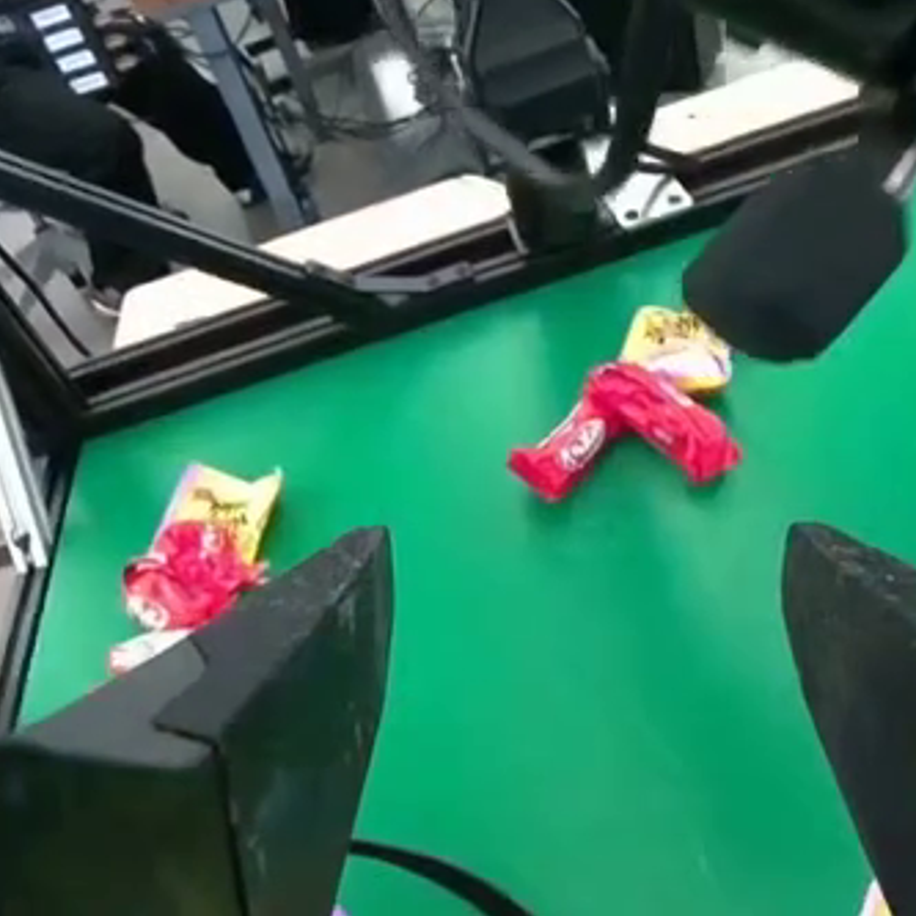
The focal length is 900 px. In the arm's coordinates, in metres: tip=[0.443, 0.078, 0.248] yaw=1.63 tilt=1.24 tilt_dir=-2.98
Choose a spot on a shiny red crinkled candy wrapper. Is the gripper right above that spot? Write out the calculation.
Shiny red crinkled candy wrapper: pixel (185, 581)
Spot straight below the gripper: below the picture
Gap right in the picture ~ -0.239 m
Gap up in the picture ~ 0.216 m
Picture right, in the arm's axes = (cos(yaw), sin(yaw)) = (cos(1.63), sin(1.63)) = (-0.059, 0.998)
Picture up, in the arm's axes = (-sin(yaw), cos(yaw)) = (-0.998, -0.059)
Move = gap right * picture right + gap up * picture up = -0.239 * (-0.059, 0.998) + 0.216 * (-0.998, -0.059) = (-0.201, -0.251) m
Target = tip + move = (0.443, 0.078) + (-0.201, -0.251) = (0.242, -0.173) m
Distance to move = sqrt((-0.201)**2 + (-0.251)**2) = 0.322 m
Lined up (within 0.02 m)? 0.322 >= 0.02, so no
